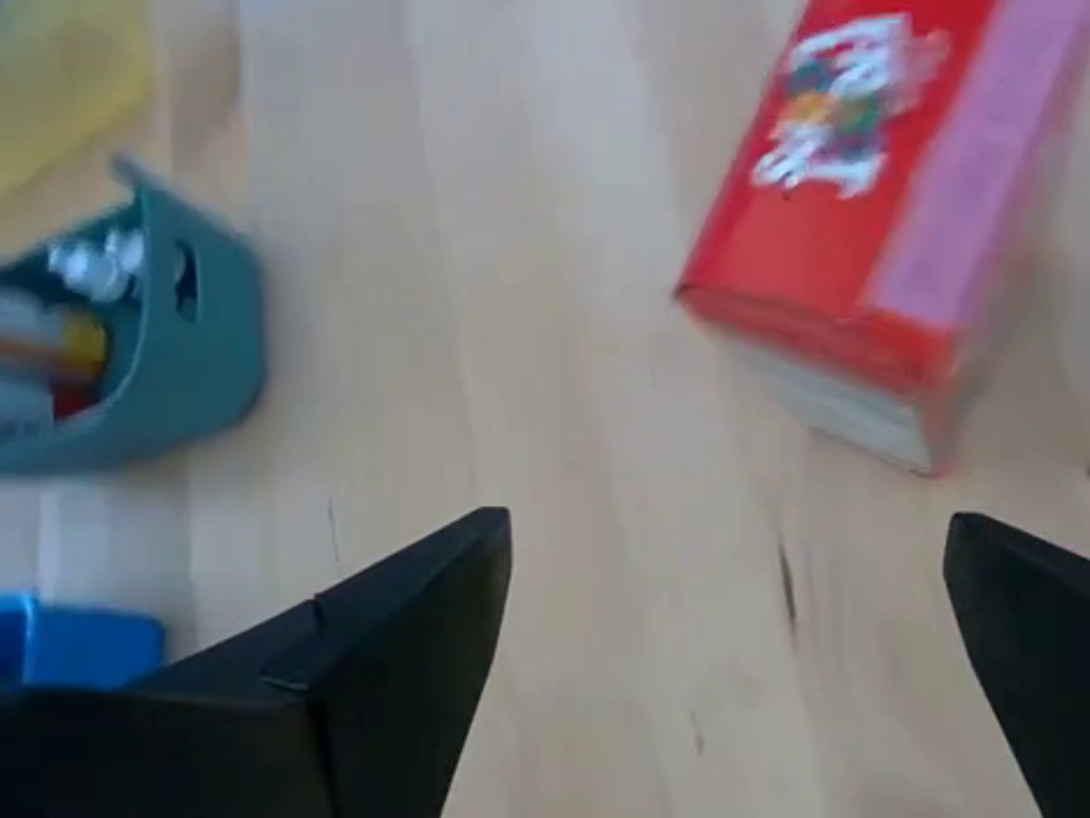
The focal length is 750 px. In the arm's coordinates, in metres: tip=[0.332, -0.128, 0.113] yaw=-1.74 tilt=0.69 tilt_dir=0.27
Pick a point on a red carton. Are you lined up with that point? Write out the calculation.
Red carton: pixel (847, 268)
Going straight down, the gripper lands at: (830, 577)
Offset right in the picture ≈ 0.021 m
Offset up in the picture ≈ 0.038 m
Picture right, in the arm's axes = (cos(yaw), sin(yaw)) = (cos(-1.74), sin(-1.74)) = (-0.168, -0.986)
Picture up, in the arm's axes = (-sin(yaw), cos(yaw)) = (0.986, -0.168)
Move = offset right · picture right + offset up · picture up = 0.021 · (-0.168, -0.986) + 0.038 · (0.986, -0.168) = (0.034, -0.027) m
New position = tip + move = (0.332, -0.128) + (0.034, -0.027) = (0.366, -0.155) m
Length of the move = √(0.034² + (-0.027)²) = 0.043 m
Lined up (within 0.02 m)? 0.043 ≥ 0.02, so no
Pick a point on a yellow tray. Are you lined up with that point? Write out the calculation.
Yellow tray: pixel (10, 101)
Going straight down, the gripper lands at: (830, 577)
Offset right in the picture ≈ -0.360 m
Offset up in the picture ≈ 0.225 m
Picture right, in the arm's axes = (cos(yaw), sin(yaw)) = (cos(-1.74), sin(-1.74)) = (-0.168, -0.986)
Picture up, in the arm's axes = (-sin(yaw), cos(yaw)) = (0.986, -0.168)
Move = offset right · picture right + offset up · picture up = -0.360 · (-0.168, -0.986) + 0.225 · (0.986, -0.168) = (0.282, 0.317) m
New position = tip + move = (0.332, -0.128) + (0.282, 0.317) = (0.614, 0.189) m
Length of the move = √(0.282² + 0.317²) = 0.424 m
Lined up (within 0.02 m)? 0.424 ≥ 0.02, so no
